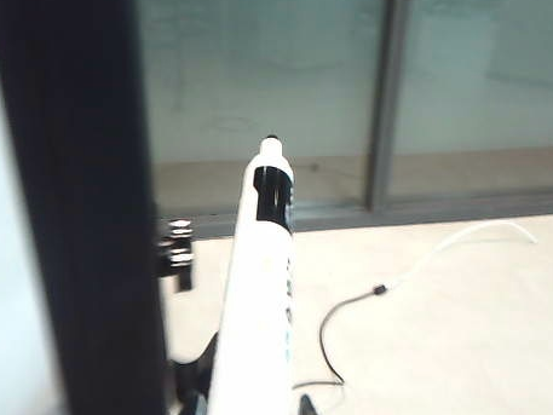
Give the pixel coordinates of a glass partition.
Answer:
(274, 50)

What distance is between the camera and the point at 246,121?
1.70 meters

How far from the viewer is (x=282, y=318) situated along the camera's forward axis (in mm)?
110

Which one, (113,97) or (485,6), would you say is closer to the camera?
(113,97)

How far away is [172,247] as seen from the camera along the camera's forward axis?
175 mm

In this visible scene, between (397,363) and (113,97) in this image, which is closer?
(113,97)

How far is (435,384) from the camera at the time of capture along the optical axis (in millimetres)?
1363

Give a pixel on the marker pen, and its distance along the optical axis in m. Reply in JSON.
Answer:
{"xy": [261, 317], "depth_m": 0.107}

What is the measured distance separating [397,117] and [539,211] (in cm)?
75.2

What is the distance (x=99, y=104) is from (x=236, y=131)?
1594 millimetres

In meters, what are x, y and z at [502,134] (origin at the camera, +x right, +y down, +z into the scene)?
(0.782, -0.251, 1.865)

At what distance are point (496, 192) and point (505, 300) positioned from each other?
0.49m

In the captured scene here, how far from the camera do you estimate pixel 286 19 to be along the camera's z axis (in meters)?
1.56

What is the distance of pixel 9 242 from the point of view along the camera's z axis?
171 mm

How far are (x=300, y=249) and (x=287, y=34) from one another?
0.71m

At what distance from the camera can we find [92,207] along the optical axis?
0.502 ft

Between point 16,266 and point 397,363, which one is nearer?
point 16,266

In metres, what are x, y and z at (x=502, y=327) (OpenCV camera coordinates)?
(0.642, 0.340, 1.548)

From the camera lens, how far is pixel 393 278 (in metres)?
1.74
